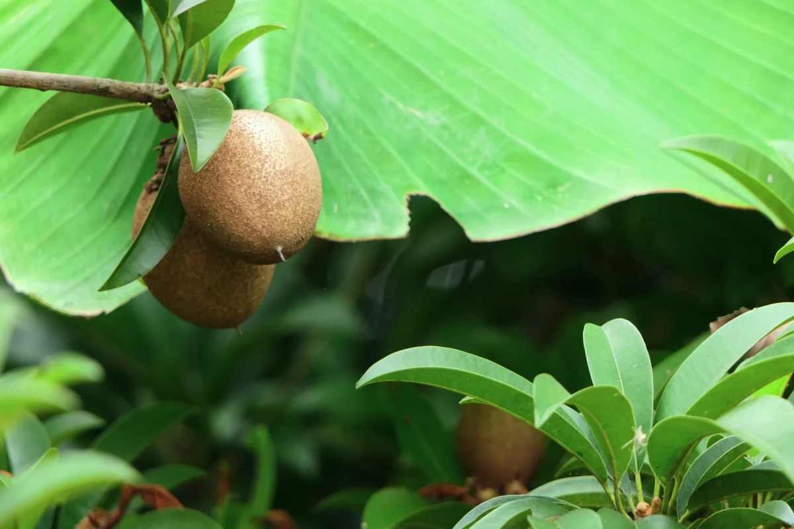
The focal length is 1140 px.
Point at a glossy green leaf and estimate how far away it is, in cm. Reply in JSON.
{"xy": [483, 389], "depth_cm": 43.4}
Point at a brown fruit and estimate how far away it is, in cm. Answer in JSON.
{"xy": [255, 190], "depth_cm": 47.9}
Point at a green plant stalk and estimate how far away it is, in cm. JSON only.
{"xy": [146, 58], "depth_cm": 49.1}
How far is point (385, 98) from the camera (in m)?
0.619
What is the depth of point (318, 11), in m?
0.632
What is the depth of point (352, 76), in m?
0.620
